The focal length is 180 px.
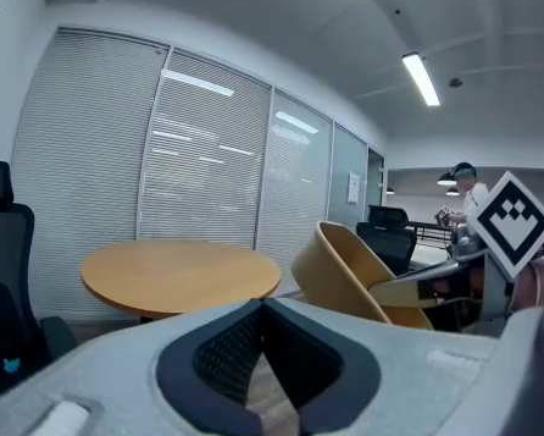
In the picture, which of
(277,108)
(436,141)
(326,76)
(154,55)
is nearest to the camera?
(154,55)

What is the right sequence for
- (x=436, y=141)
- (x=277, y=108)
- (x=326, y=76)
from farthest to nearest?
(x=436, y=141), (x=326, y=76), (x=277, y=108)

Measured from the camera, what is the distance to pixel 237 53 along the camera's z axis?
1489 mm

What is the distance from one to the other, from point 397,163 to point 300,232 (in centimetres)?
299.0

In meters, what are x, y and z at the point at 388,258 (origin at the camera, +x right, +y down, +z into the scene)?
(0.906, 0.321, 1.290)

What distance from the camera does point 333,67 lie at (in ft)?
7.548

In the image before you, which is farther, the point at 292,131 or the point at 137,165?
the point at 292,131

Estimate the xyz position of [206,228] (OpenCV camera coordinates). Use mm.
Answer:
(-574, 100, 1567)

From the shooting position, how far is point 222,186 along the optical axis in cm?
160.5

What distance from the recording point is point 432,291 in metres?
0.127

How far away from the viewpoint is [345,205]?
2.757 metres

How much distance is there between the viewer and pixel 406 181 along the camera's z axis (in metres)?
3.853

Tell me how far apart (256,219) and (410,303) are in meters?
1.741

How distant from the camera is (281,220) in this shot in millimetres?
2036

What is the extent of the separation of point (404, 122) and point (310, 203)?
327.4cm

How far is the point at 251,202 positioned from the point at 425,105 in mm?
4172

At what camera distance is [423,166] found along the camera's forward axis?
302.4cm

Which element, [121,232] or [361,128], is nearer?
[121,232]

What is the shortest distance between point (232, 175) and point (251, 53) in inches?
55.69

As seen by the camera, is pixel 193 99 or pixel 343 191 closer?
pixel 193 99

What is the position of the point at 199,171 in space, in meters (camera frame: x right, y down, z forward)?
(-0.616, -0.391, 1.467)

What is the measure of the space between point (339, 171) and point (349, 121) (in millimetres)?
941

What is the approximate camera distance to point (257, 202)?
1.846 m
